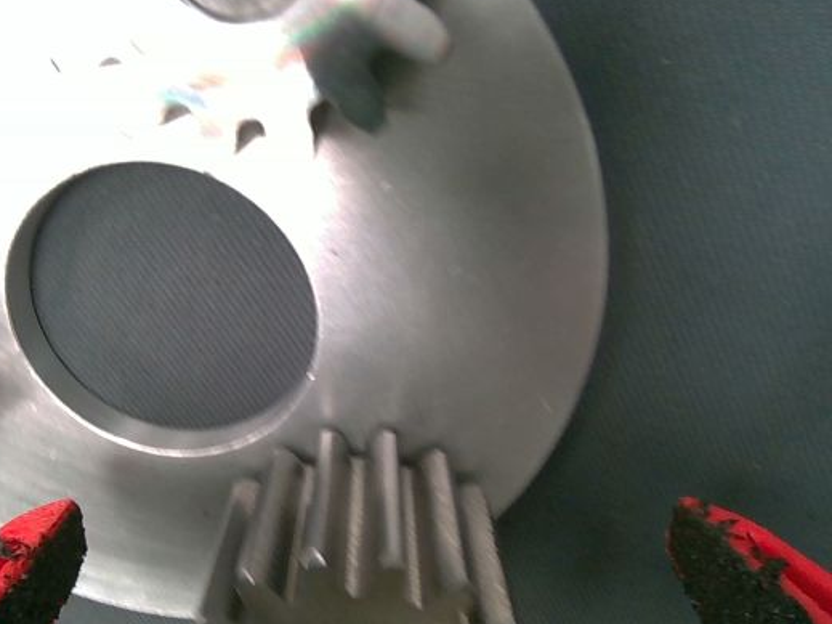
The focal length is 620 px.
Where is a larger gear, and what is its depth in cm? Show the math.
Location: (359, 616)
Edge pixels: (205, 590), (507, 590)
Size in pixels = 507 − 205 = 302 px
Actual size ≈ 4.4 cm
Distance = focal length × actual size / size in pixels = 620 × 4.4 / 302 = 9.0 cm
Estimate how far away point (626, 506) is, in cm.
12.1
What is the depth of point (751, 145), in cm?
9.0
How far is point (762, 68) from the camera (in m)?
0.086
